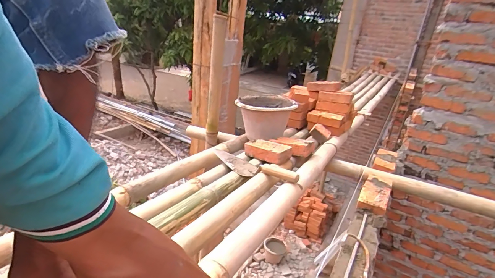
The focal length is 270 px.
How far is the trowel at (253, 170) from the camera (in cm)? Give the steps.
Edge pixels: (216, 155), (298, 179)
Real size ~ 27.5 cm
Size in pixels = sqrt((298 - 216)**2 + (179 - 155)**2) = 85 px
Depth = focal length * real size / size in pixels = 270 * 27.5 / 85 = 87.4 cm
